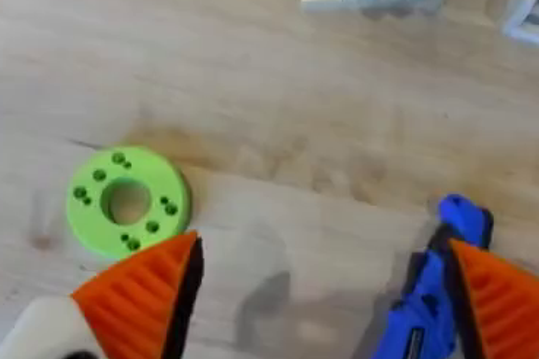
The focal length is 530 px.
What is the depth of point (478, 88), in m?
0.466
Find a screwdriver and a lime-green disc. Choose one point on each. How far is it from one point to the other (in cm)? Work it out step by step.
Screwdriver: at (418, 340), depth ≈ 37.8 cm
Lime-green disc: at (126, 168), depth ≈ 41.0 cm
Gap in the image plane ≈ 25.2 cm
Depth gap = 41.0 - 37.8 = 3.2 cm
Total distance = √(gap in the image plane² + depth gap²) = √(25.2² + 3.2²) = 25.4 cm
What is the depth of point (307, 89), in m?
0.454
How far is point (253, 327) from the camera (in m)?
0.415
